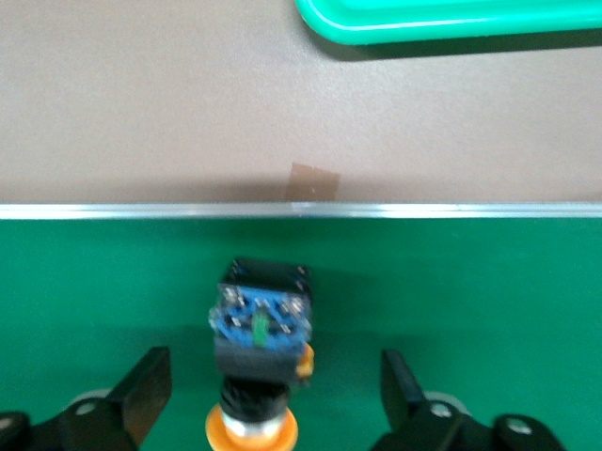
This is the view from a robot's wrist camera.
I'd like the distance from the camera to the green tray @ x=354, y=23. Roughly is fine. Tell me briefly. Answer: Maybe 7 in.
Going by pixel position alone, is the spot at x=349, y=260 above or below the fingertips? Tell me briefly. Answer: The spot at x=349, y=260 appears above the fingertips in the photo.
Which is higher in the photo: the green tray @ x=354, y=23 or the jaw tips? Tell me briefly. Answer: The green tray @ x=354, y=23 is higher in the photo.
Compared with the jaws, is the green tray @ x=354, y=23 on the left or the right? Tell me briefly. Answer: Right, no doubt.
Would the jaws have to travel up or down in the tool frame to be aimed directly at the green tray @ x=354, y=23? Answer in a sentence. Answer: You'd move up.
